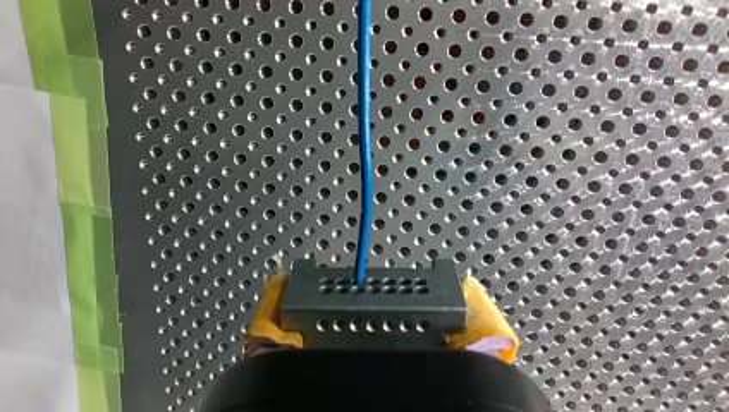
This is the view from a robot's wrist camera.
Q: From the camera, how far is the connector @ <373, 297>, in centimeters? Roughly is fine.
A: The camera is 12 cm from the connector @ <373, 297>.
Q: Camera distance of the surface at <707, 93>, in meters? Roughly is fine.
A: 0.32 m from the camera.
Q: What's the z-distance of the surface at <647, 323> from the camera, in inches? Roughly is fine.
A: Approximately 15 in.
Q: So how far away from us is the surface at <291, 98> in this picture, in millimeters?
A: The camera is 343 mm from the surface at <291, 98>.
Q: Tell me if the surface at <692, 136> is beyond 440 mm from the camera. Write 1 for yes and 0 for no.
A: 0
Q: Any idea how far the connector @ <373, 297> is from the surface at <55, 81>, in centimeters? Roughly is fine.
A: Around 34 cm, point to point.
